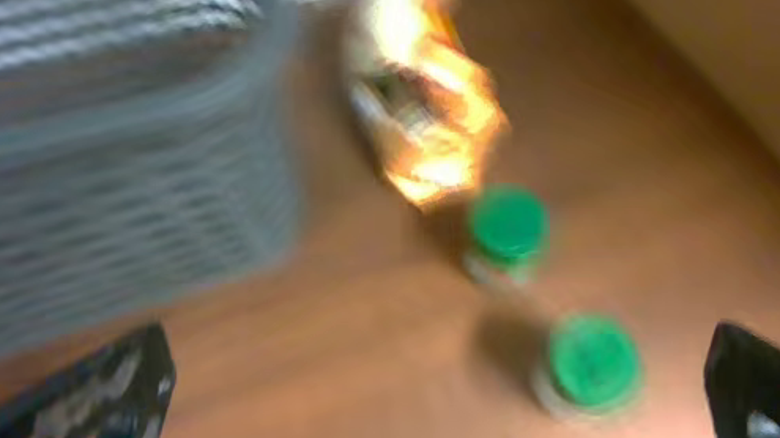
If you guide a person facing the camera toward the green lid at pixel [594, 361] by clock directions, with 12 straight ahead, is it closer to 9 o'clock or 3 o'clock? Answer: 9 o'clock
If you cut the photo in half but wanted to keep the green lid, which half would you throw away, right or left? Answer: left
